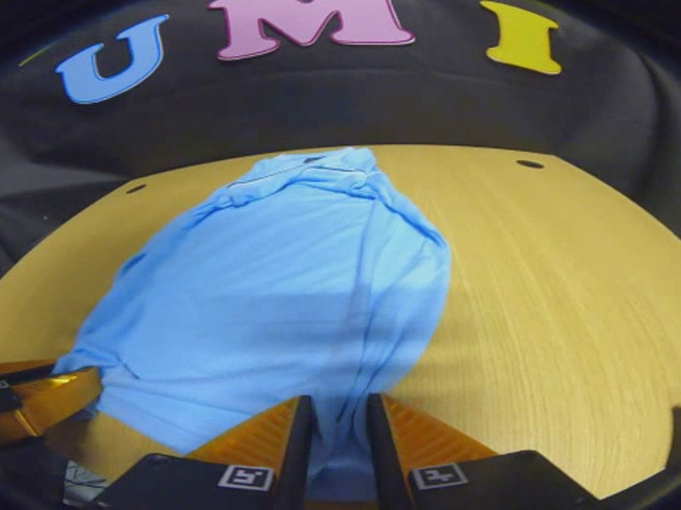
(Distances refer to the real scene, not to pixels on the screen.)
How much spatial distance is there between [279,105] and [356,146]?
223 mm

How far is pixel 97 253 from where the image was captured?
0.381 m

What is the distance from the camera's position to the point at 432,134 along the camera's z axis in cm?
61.4

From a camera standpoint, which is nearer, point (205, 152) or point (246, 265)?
point (246, 265)

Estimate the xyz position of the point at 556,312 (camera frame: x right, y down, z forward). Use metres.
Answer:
(0.174, 0.043, 0.179)

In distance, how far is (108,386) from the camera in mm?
144

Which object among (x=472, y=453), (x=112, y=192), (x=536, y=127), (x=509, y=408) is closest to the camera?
(x=472, y=453)

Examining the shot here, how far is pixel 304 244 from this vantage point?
0.283 meters

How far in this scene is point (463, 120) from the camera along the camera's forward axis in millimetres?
563

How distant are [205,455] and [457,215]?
0.338 meters

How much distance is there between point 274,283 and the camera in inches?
9.39

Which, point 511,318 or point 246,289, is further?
point 246,289

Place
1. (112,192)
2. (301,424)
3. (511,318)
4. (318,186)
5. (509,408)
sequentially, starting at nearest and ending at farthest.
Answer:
(301,424)
(509,408)
(511,318)
(318,186)
(112,192)

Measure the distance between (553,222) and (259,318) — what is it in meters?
0.368

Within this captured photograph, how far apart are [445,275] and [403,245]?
0.177ft

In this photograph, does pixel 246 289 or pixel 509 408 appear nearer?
pixel 509 408

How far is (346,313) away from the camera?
200mm

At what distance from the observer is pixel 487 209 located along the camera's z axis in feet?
1.089

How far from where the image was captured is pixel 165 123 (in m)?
0.570

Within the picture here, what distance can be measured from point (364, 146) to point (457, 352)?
618 mm

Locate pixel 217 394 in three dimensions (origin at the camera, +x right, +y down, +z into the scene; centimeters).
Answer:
(-7.8, 9.6, 15.1)

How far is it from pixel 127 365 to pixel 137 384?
2.6 centimetres

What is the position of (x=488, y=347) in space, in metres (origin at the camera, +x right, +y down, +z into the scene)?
(0.098, 0.065, 0.163)
